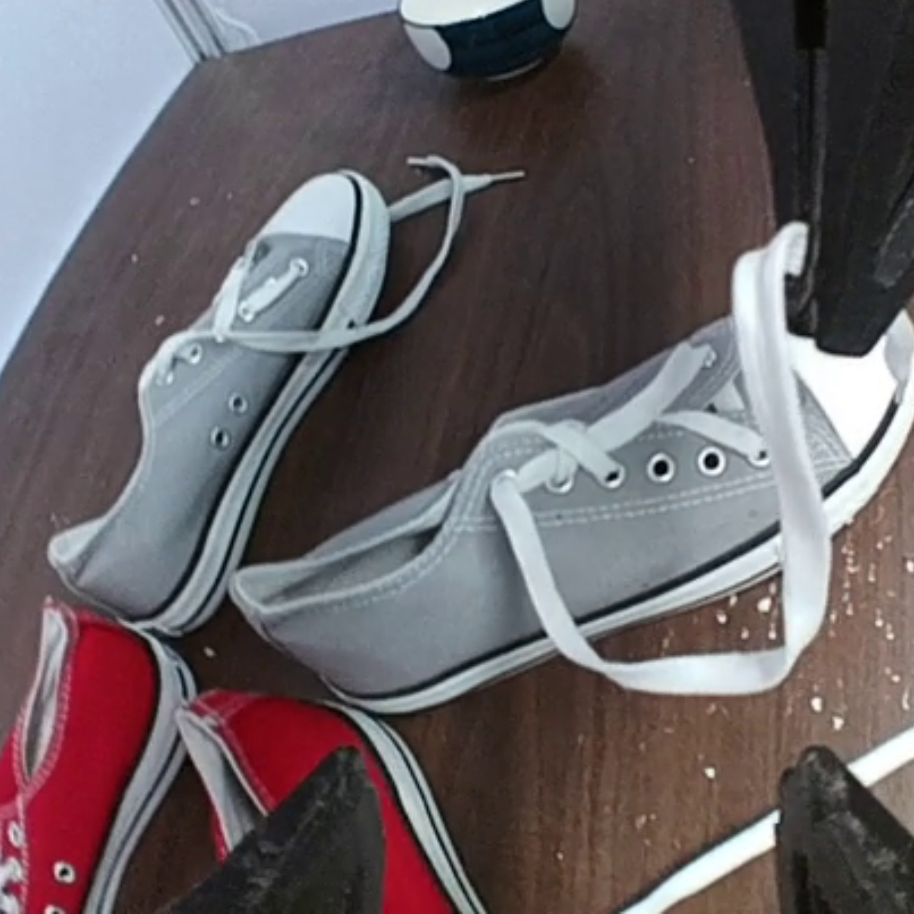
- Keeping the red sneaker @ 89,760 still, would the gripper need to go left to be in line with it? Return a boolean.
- true
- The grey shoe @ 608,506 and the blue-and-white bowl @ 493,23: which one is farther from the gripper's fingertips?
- the blue-and-white bowl
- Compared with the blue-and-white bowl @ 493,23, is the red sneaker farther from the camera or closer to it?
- closer
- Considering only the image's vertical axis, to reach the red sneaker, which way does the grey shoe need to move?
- down
